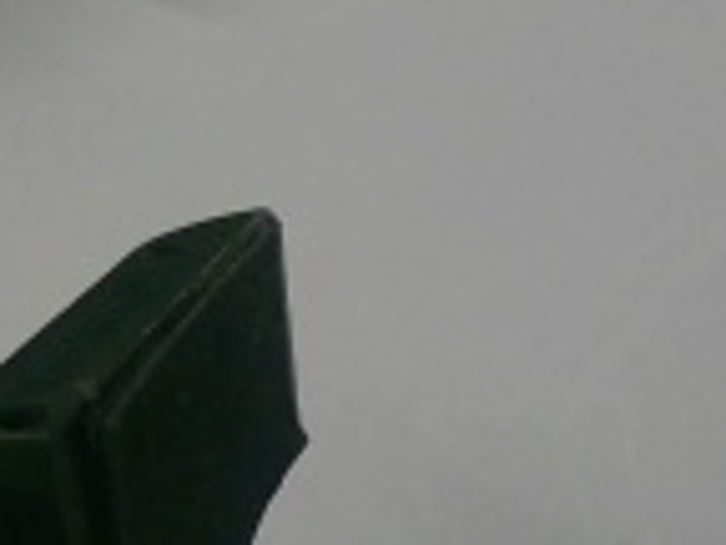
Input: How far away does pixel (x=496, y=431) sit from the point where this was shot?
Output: 21.1cm
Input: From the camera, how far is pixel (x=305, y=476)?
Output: 21.6cm
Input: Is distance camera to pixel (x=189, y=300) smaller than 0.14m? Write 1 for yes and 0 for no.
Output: 1
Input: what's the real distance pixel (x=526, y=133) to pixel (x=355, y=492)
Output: 11.1cm
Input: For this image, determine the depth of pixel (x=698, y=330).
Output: 21.7cm
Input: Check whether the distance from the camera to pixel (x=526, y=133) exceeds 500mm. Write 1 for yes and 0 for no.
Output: 0
